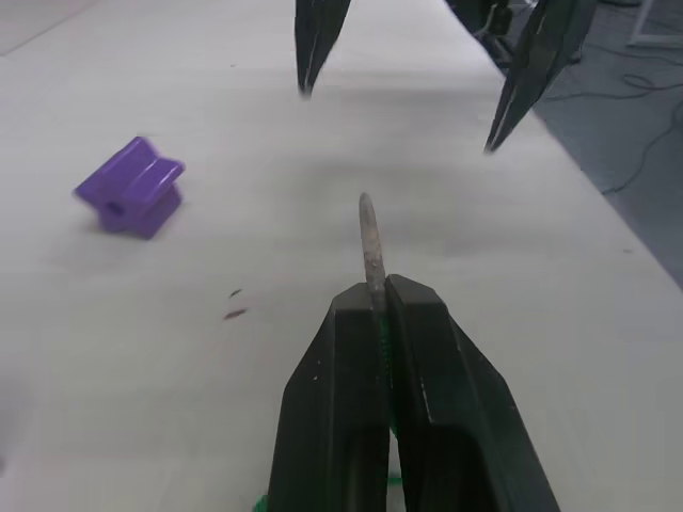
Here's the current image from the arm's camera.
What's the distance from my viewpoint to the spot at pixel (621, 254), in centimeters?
17.1
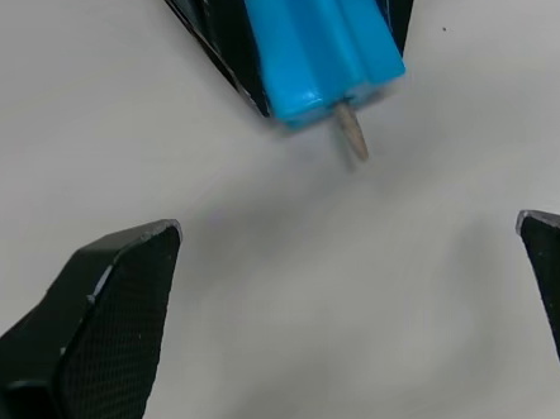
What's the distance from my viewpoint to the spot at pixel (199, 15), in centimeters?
10.4
